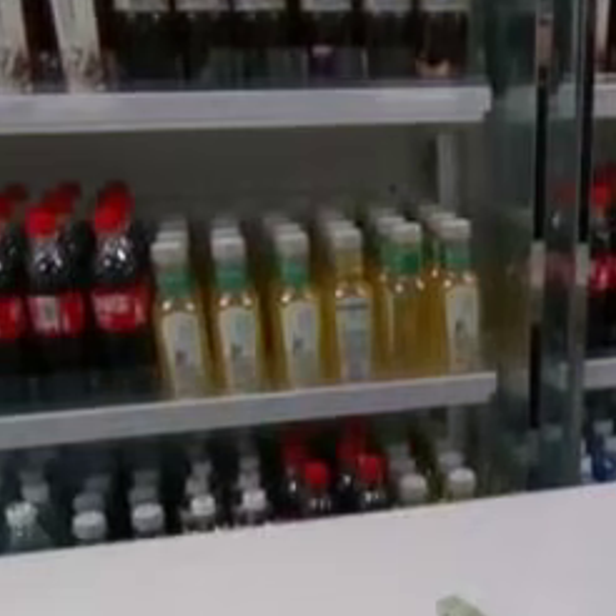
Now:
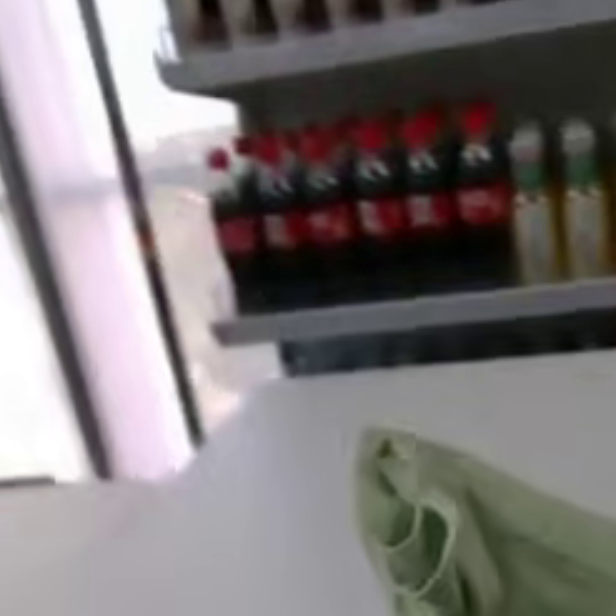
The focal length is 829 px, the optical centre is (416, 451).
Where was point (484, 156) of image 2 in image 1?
[121, 256]
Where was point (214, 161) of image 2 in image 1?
out of view
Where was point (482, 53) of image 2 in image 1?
[119, 137]
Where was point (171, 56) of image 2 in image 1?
out of view
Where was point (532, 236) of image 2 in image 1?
[179, 347]
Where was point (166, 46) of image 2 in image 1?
out of view
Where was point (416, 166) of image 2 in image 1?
[40, 261]
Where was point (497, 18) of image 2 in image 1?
[133, 109]
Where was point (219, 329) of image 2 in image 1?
out of view
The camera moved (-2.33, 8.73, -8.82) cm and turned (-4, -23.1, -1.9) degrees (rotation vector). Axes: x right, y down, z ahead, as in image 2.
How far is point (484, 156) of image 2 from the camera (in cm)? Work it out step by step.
Match in image 1: (121, 256)
Lens distortion: small
With the camera's turn undone = (121, 256) rotated by (4, 23.1, 1.9) degrees = (472, 202)
Shift in y = 202 - 156 = 46 px
Pixels from centre = 202 - 451 = -249 px
Depth = (focal length × move down - pixels from centre × move ahead) / shift = (829 × 8.73 - (-249) × (-8.82)) / 46 = (7237.17 - 2196.18) / 46 = 5040.99 / 46 = 109.6 cm
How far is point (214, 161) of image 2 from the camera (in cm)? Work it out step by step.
Match in image 1: out of view, so can't triangulate
Depth ≈ 116.4 cm
